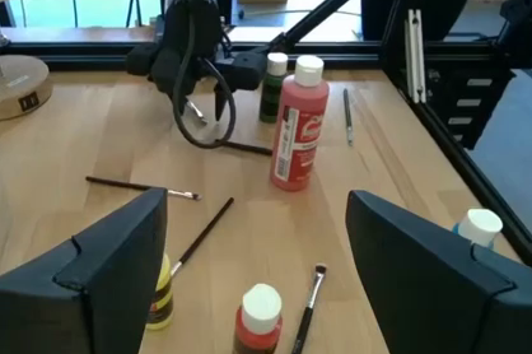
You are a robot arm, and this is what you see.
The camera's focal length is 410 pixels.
Which direction in the picture, left or right, would the cap located at column 308, row 63 travel if it were pushed directly toward the gripper?
Left

Moving leftward in the image from the cap located at column 308, row 63, is the gripper heading toward or away from the yellow bottle located at column 158, row 322?
Toward

Should someone behind the camera, looking the same way, grab the yellow bottle located at column 158, row 322 with their left or right hand if they want to reach across their body?
Right

